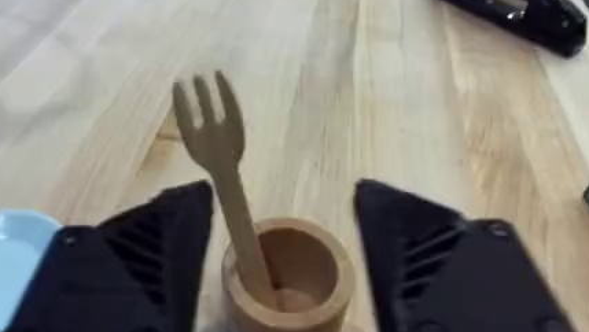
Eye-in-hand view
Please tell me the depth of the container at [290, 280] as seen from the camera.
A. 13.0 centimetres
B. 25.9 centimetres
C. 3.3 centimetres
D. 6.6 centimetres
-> B
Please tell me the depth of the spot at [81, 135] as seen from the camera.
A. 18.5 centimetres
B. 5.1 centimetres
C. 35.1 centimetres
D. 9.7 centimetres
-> C
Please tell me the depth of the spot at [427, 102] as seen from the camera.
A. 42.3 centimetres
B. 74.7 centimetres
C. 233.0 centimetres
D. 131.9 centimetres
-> A
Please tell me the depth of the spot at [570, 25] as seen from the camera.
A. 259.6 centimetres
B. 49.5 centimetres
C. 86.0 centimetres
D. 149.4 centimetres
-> B
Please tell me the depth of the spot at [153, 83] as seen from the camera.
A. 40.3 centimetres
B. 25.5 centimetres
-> A
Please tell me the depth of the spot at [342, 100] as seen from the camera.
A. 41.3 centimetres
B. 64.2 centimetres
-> A
